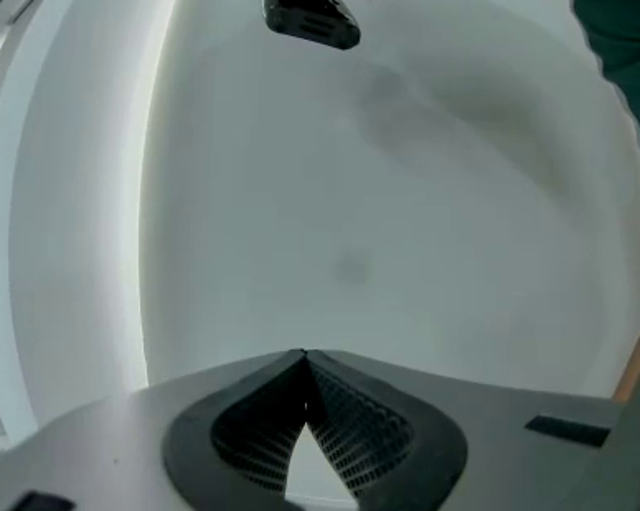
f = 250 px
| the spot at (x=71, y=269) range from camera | 27.5 centimetres |
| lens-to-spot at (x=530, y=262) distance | 24.3 centimetres |
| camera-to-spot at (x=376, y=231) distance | 27.8 centimetres |
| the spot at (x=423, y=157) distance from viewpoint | 25.4 centimetres |
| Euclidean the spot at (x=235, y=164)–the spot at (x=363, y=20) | 25.8 centimetres |
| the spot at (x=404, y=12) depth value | 23.3 centimetres |
